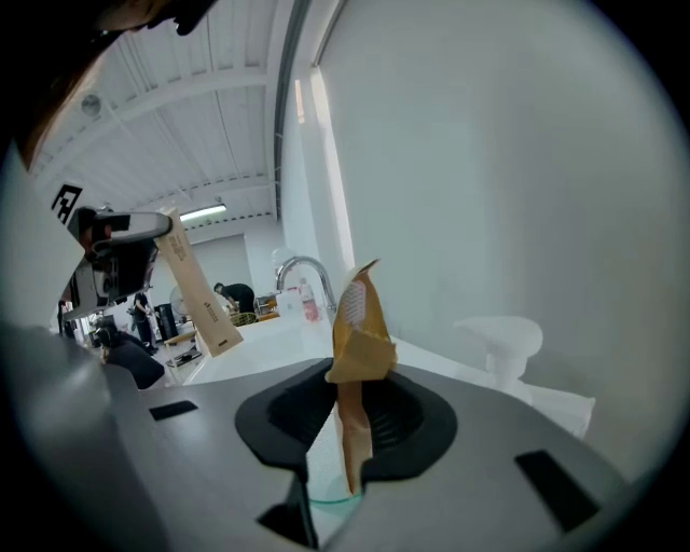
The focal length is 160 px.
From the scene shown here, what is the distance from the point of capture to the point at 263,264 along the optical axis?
426.6 centimetres

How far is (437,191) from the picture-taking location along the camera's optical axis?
1.081 feet

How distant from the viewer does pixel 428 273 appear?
406mm

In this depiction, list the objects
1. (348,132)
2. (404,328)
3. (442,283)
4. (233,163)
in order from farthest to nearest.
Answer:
(233,163), (348,132), (404,328), (442,283)

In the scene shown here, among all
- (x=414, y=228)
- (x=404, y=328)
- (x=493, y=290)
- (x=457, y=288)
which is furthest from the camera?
(x=404, y=328)

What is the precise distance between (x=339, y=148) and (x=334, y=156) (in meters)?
0.052

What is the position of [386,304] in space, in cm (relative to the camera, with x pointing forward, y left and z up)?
(61.8, -15.7, -10.8)

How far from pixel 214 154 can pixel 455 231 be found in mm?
2996

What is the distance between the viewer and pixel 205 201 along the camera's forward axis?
8.271 ft

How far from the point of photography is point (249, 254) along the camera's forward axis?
13.544 feet

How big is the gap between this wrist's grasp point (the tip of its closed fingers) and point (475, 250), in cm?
33.9

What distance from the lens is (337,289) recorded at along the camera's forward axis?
784 millimetres

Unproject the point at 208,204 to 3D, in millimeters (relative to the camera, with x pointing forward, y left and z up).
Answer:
(2705, 2961, 1569)

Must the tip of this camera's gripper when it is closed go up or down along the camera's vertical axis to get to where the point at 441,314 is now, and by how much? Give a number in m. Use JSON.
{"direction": "down", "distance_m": 0.045}

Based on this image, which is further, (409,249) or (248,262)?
(248,262)

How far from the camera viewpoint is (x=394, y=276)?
54.6 centimetres

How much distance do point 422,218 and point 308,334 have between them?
0.560 metres

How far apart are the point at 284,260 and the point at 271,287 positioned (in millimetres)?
3018

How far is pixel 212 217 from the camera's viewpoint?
333.6cm

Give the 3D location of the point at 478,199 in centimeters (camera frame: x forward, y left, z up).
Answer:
(25.0, -25.9, 15.2)

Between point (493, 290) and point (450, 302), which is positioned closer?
point (493, 290)

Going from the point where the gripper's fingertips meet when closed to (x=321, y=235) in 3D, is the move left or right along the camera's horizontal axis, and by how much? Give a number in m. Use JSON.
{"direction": "left", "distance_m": 0.109}

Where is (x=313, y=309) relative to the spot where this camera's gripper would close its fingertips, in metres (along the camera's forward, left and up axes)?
(0.671, 0.154, -0.108)

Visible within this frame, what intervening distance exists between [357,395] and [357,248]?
2.268ft

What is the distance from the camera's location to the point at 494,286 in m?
0.252

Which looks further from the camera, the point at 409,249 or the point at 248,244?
the point at 248,244

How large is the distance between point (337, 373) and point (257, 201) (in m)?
4.306
